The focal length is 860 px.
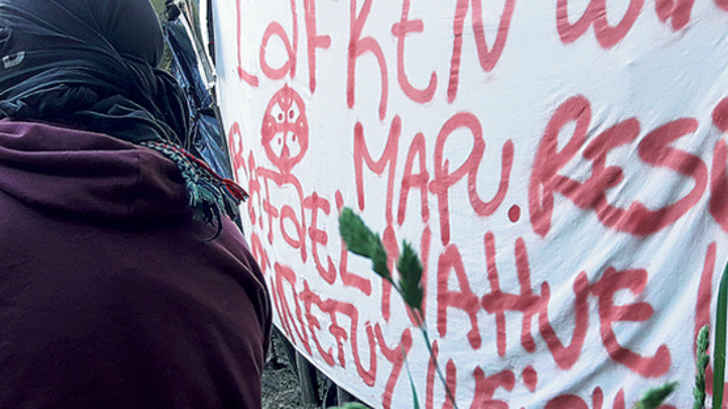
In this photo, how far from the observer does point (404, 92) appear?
2.50 metres

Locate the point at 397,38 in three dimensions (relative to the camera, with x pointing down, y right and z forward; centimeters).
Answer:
(-48, 10, 252)

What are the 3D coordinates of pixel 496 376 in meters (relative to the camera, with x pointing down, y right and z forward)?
(0.44, 0.34, 2.23)

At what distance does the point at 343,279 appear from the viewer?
287 centimetres

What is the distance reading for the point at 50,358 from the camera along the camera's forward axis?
1050 mm

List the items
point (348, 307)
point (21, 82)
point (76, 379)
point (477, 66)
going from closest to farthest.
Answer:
point (76, 379), point (21, 82), point (477, 66), point (348, 307)

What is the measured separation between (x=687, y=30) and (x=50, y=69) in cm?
119

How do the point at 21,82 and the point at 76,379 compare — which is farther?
the point at 21,82

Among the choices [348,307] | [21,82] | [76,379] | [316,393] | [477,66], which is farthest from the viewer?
[316,393]

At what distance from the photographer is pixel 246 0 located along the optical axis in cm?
346

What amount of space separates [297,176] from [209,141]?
125cm

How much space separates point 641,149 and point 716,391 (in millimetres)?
1368

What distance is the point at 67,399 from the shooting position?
3.45 feet

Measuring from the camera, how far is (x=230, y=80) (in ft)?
12.2

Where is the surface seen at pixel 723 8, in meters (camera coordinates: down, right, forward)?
(-0.37, 0.67, 1.65)

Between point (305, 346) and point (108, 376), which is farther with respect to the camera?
point (305, 346)

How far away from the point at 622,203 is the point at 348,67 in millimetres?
1161

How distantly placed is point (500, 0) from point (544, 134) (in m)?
0.37

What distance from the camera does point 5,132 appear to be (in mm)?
1158

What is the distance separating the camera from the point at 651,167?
5.87 feet

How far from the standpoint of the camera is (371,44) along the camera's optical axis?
8.63 feet

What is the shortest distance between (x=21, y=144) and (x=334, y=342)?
1967mm

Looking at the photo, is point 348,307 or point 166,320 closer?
point 166,320
